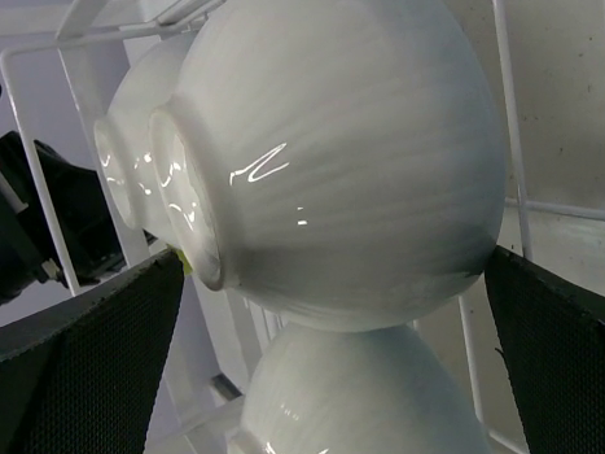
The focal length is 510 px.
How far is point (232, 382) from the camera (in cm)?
65.9
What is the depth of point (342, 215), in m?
0.115
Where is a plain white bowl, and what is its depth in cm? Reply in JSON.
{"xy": [119, 132], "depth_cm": 22.0}
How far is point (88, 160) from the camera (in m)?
0.634
